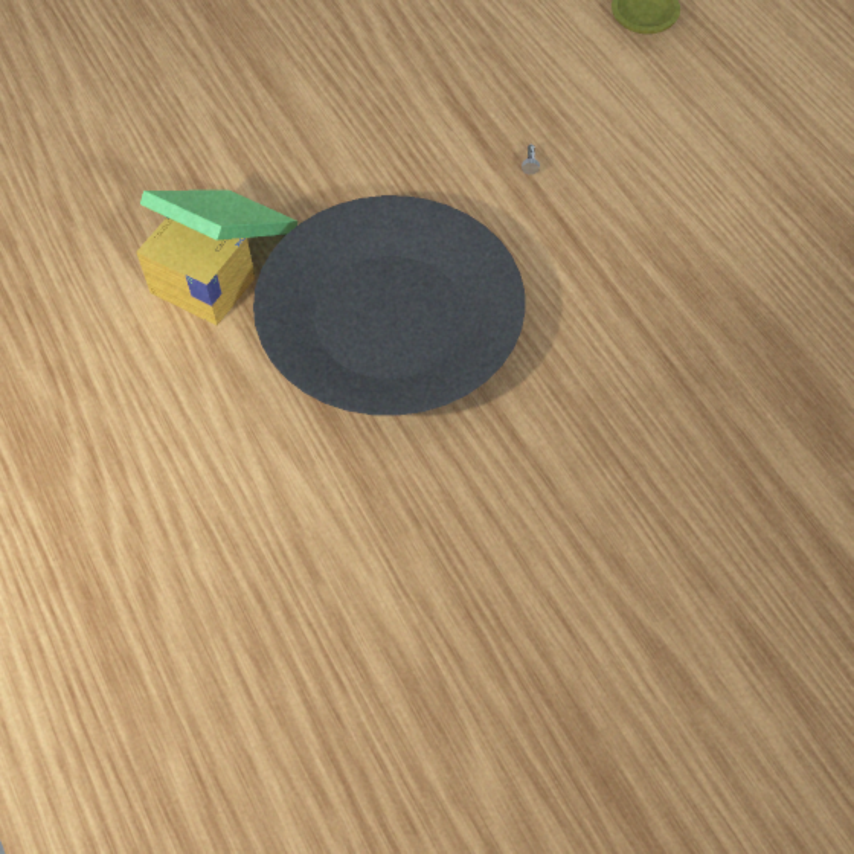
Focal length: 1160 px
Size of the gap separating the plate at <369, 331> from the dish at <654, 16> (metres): 0.23
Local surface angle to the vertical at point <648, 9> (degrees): 89
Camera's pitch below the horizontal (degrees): 60
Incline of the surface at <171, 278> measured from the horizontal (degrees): 89
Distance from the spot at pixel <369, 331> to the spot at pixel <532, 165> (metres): 0.17
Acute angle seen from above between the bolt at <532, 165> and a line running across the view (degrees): 86
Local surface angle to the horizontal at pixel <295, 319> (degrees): 27
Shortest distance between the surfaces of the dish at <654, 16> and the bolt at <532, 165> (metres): 0.14
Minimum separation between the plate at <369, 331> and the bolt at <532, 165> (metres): 0.07
